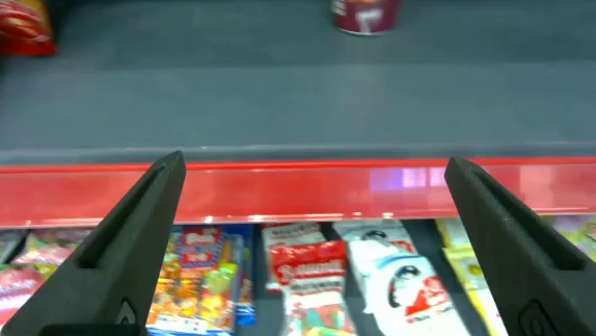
Tell me the distance from the viewpoint to the spot at pixel (453,77). In cm, please. Format: JSON Answer: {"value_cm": 27.4}
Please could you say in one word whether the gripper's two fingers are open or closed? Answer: Open
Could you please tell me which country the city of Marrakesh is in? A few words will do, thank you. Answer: It is in Morocco.
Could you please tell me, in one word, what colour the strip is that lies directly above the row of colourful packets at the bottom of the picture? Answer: Red
The maroon can @ (369,8): more than 17 cm from the lens or not? Format: JSON Answer: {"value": true}
How far away does the spot at pixel (300,78) sit from the point where this was shot? In cm, please. Format: JSON Answer: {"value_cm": 27.1}
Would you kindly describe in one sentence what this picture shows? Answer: Two dark gripper fingers reach in from the sides in front of a dark shelf with a shiny red front edge, with colourful packets of what look like sweets below it and parts of a few items above.
